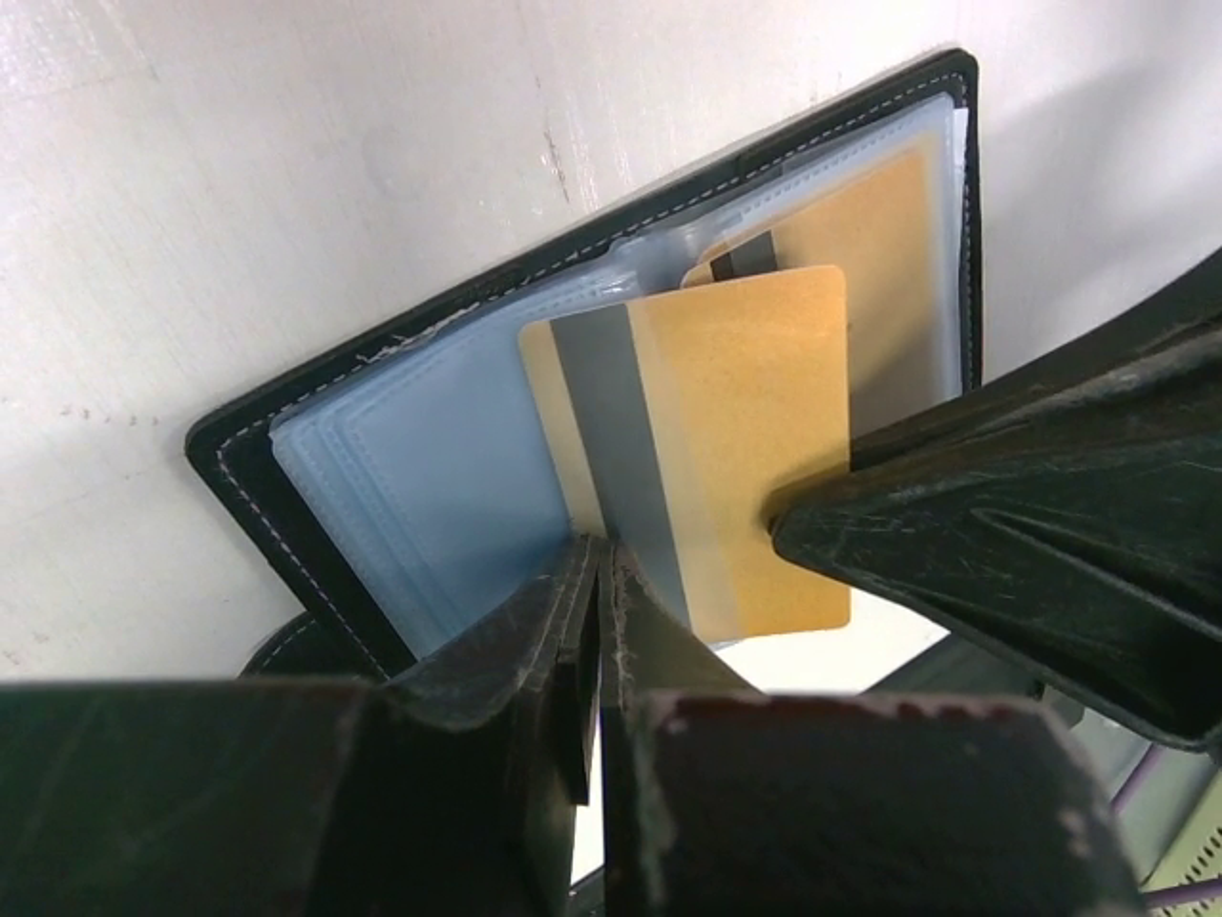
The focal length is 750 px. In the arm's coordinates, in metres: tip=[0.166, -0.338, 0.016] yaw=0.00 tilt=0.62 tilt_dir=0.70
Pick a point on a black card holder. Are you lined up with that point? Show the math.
Black card holder: at (231, 457)
Spot straight below the gripper: (581, 530)
Gap right in the picture ≈ -0.059 m
Gap up in the picture ≈ 0.034 m
Picture right, in the arm's axes = (cos(yaw), sin(yaw)) = (cos(0.00), sin(0.00)) = (1.000, 0.000)
Picture up, in the arm's axes = (-sin(yaw), cos(yaw)) = (0.000, 1.000)
Move = gap right × picture right + gap up × picture up = -0.059 × (1.000, 0.000) + 0.034 × (0.000, 1.000) = (-0.059, 0.034) m
Goal = tip + move = (0.166, -0.338) + (-0.059, 0.034) = (0.107, -0.304) m
Distance to move = √((-0.059)² + 0.034²) = 0.068 m
Lined up (within 0.02 m)? 0.068 ≥ 0.02, so no
